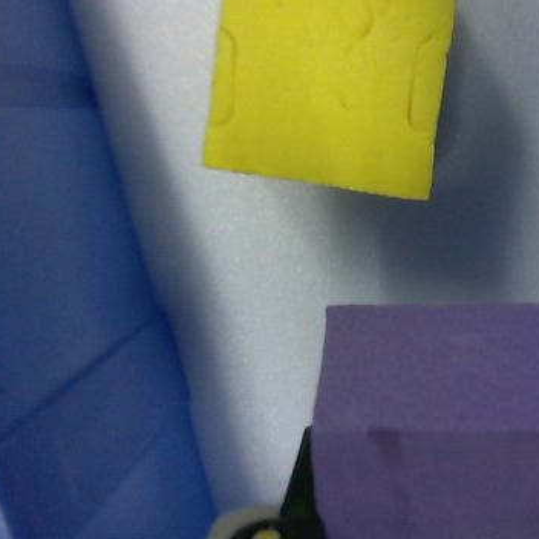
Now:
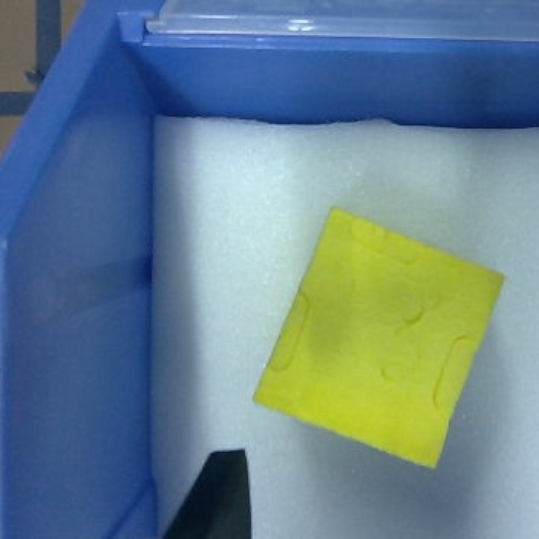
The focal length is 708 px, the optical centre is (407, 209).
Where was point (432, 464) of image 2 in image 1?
[425, 196]
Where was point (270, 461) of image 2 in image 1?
[276, 266]
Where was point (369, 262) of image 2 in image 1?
out of view
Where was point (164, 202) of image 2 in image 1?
[82, 7]
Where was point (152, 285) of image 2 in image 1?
[96, 104]
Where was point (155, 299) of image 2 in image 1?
[104, 118]
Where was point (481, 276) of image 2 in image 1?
out of view
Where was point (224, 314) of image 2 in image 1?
[183, 118]
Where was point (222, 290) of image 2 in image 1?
[174, 91]
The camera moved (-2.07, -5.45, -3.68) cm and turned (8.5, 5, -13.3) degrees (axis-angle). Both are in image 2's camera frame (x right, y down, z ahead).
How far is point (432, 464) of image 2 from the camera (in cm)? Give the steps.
Match in image 1: (425, 196)
Lens distortion: small
Corrected for the turn = (425, 196) rotated by (-8.5, -5, 13.3) degrees = (354, 298)
Disparity in y = 298 - 464 = -166 px
Pixels from centre = 298 - 209 = 89 px
Depth = (focal length * move down - pixels from centre * move ahead) / disparity = (708 * (-5.45) - 89 * (-3.68)) / (-166) = (-3858.6 - (-327.52)) / (-166) = -3531.08 / (-166) = 21.3 cm
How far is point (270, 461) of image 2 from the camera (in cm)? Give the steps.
Match in image 1: (276, 266)
Lens distortion: small
Corrected for the turn = (276, 266) rotated by (-8.5, -5, 13.3) degrees = (185, 335)
Disparity in y = 335 - 461 = -126 px
Pixels from centre = 335 - 209 = 126 px
Depth = (focal length * move down - pixels from centre * move ahead) / disparity = (708 * (-5.45) - 126 * (-3.68)) / (-126) = (-3858.6 - (-463.68)) / (-126) = -3394.92 / (-126) = 26.9 cm
